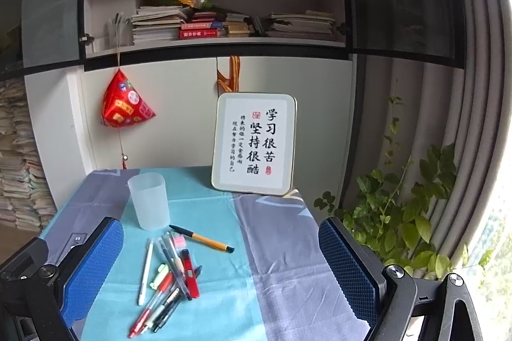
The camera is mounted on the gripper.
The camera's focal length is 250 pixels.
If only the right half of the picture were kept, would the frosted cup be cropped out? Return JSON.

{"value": "yes"}

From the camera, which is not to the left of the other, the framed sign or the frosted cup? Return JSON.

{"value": "the framed sign"}

